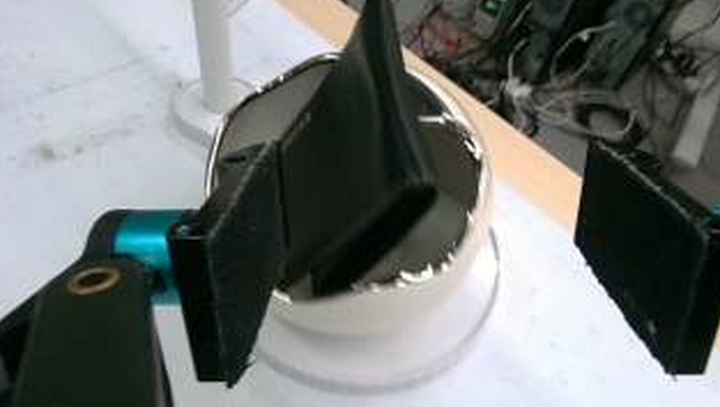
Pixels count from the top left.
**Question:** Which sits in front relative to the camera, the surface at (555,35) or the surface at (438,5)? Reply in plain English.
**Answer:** The closer one is the surface at (555,35).

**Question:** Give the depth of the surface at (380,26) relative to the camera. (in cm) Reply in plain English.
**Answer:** Somewhere near 19.9 centimetres.

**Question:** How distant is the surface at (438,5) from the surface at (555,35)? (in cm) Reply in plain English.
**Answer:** Looks like 49.6 centimetres.

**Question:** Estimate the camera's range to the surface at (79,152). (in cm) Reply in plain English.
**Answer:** Depth: 32.5 centimetres.

